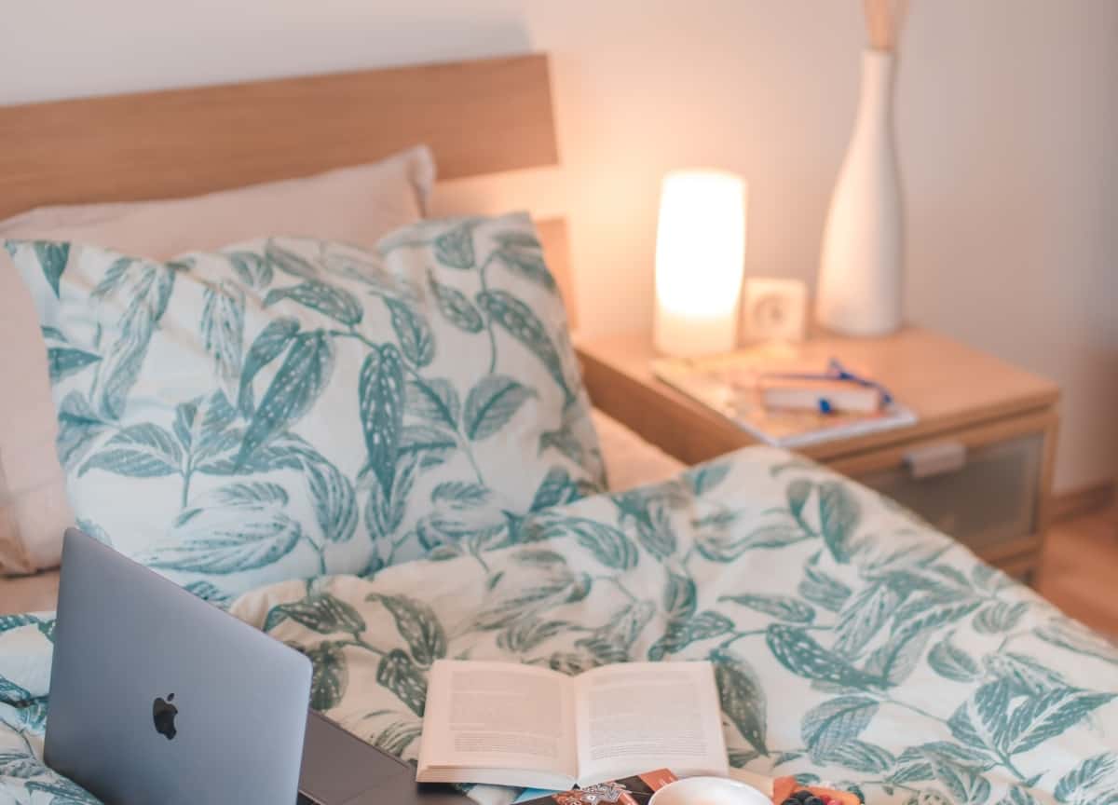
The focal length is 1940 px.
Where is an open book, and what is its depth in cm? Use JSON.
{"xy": [568, 722], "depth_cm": 180.0}
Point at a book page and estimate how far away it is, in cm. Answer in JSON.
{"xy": [497, 723], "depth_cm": 177.8}
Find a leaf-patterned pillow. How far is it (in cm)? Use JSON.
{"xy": [311, 398], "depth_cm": 199.8}
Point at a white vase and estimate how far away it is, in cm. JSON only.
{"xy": [865, 218], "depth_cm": 265.9}
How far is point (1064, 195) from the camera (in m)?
3.157
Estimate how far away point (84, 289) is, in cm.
197.7
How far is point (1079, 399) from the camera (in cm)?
329.3
